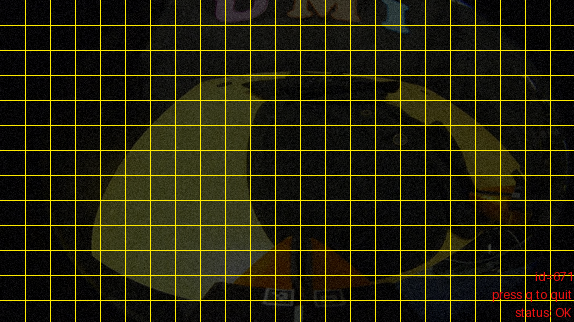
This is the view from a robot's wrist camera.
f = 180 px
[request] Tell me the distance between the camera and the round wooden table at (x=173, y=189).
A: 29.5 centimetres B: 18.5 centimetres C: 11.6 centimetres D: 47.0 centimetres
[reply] B
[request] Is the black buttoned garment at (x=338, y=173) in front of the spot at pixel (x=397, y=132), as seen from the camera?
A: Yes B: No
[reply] A
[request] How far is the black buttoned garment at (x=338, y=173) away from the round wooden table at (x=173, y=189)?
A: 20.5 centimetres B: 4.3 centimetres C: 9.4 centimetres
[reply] A
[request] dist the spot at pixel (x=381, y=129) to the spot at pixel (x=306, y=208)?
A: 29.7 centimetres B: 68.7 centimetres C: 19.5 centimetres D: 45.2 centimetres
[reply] C
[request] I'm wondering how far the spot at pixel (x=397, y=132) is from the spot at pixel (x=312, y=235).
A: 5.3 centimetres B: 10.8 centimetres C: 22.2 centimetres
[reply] C
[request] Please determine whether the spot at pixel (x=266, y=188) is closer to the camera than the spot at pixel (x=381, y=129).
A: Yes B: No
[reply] A
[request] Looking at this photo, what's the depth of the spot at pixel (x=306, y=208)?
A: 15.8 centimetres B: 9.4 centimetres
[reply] A
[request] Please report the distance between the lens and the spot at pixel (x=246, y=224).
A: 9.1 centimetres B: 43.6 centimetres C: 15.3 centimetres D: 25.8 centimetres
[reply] C
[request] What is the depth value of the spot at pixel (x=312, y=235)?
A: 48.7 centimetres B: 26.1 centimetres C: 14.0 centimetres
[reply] C
